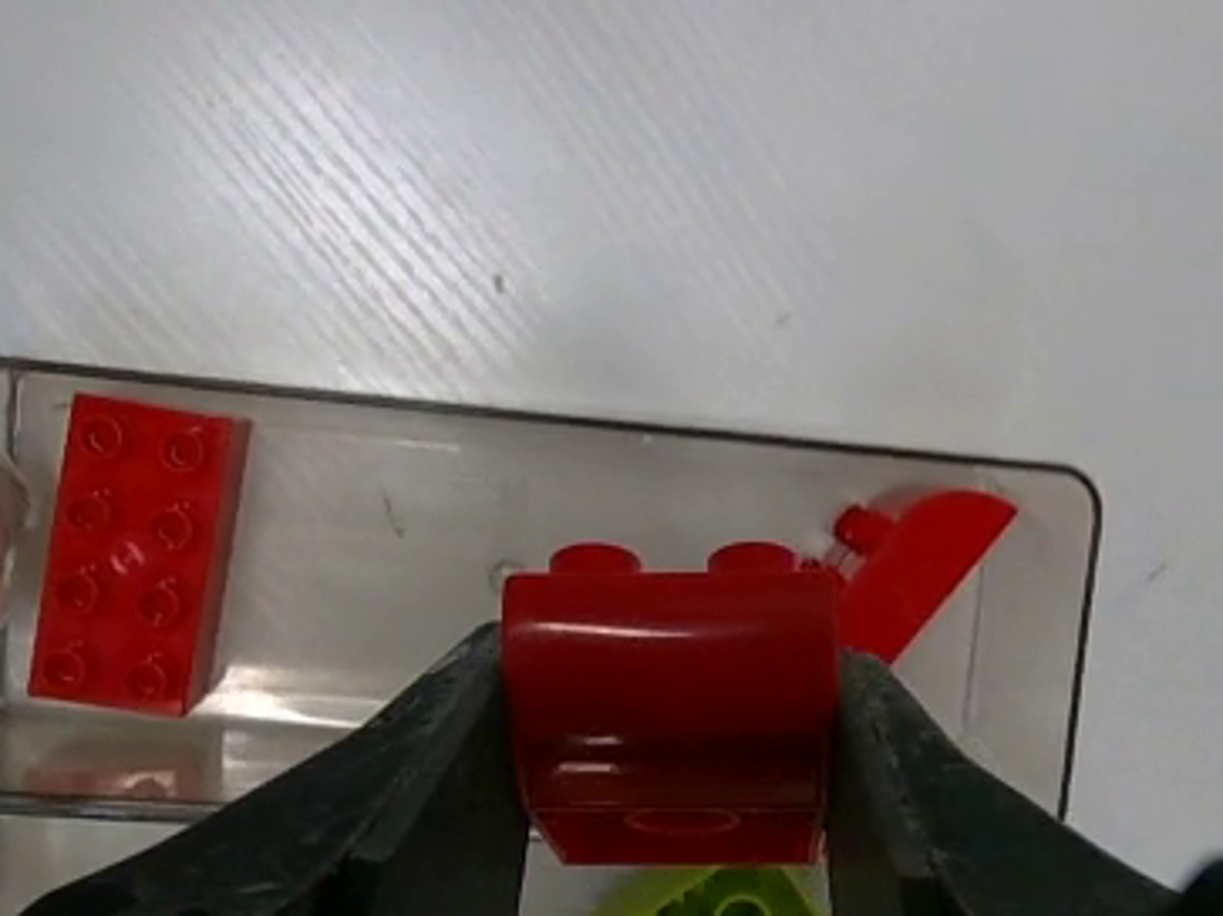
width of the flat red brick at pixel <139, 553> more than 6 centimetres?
No.
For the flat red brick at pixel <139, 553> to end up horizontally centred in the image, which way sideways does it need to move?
Right.
